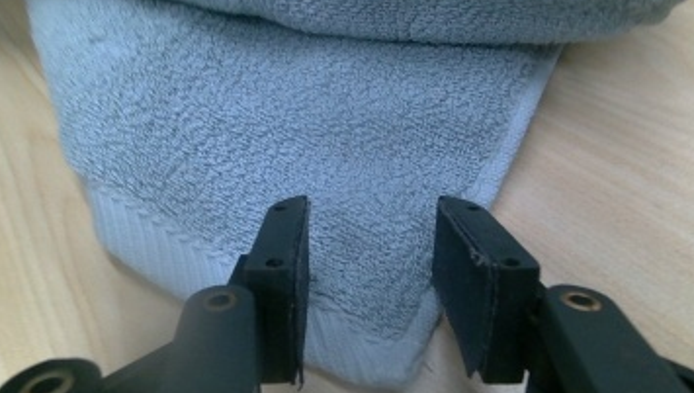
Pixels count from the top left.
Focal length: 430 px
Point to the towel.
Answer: (362, 294)
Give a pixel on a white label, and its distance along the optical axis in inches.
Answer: Not in frame
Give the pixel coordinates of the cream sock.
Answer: Not in view
